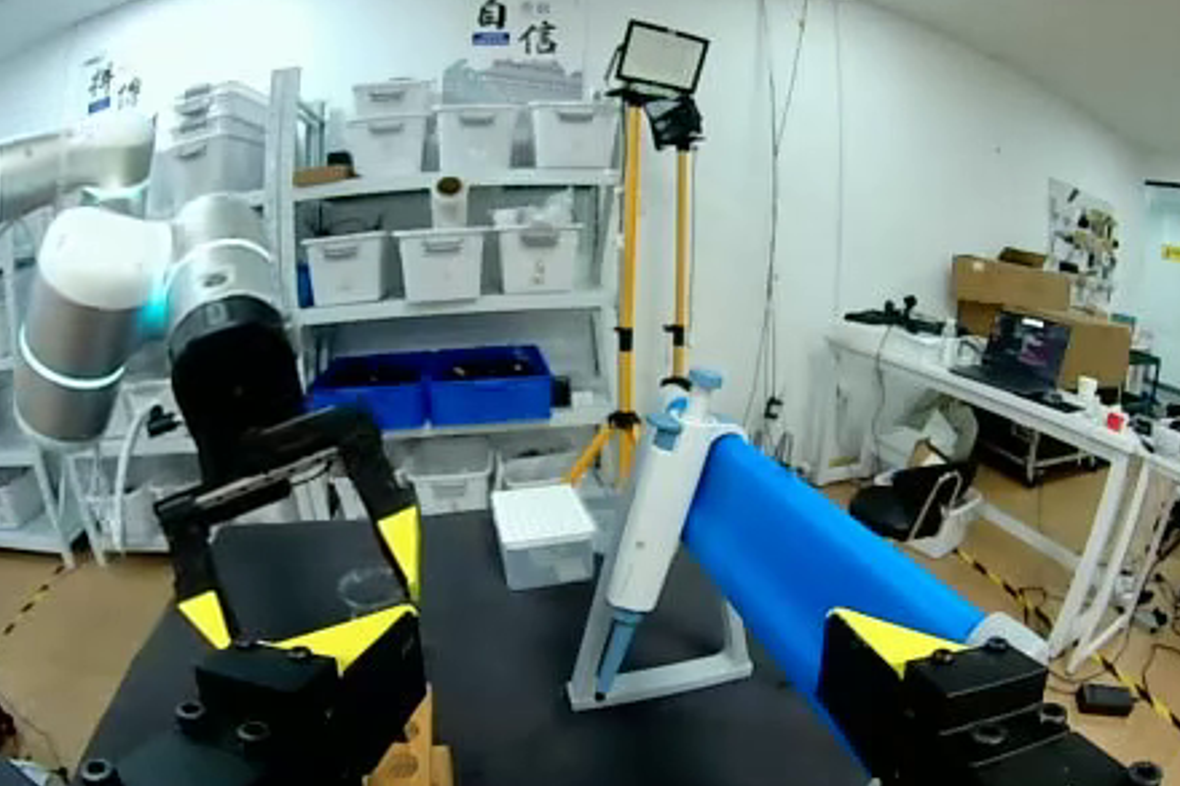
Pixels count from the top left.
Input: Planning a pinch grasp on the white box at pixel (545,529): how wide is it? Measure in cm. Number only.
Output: 10.3
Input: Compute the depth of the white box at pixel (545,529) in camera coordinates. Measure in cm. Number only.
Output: 61.2
